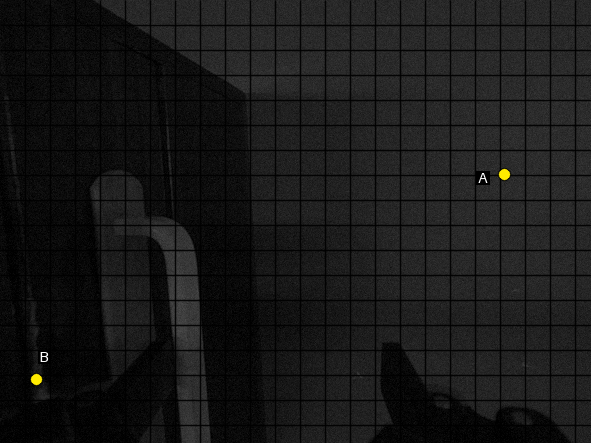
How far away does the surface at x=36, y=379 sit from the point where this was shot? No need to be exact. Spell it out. one hundred twenty-two millimetres
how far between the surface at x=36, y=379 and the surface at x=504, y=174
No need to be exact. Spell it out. two hundred eighty millimetres
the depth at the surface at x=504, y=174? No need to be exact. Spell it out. two hundred forty-eight millimetres
